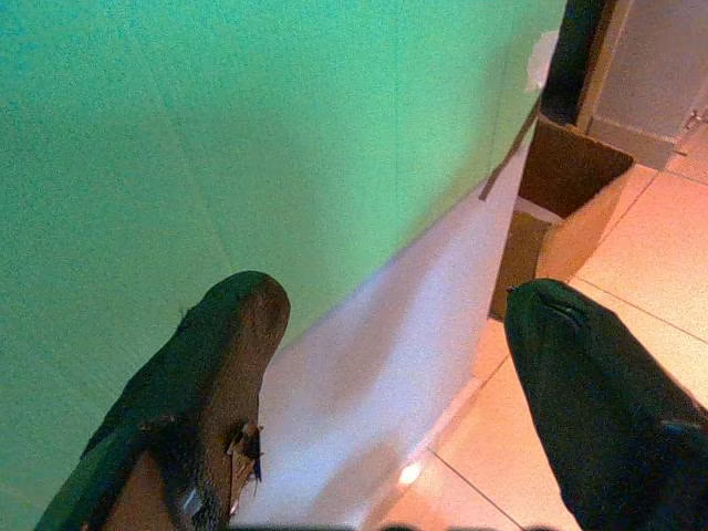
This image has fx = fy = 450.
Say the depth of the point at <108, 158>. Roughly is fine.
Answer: ~5in
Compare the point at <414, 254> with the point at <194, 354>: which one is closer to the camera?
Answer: the point at <194, 354>
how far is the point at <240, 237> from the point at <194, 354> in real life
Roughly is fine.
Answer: ~5in
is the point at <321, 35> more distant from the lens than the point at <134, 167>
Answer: yes
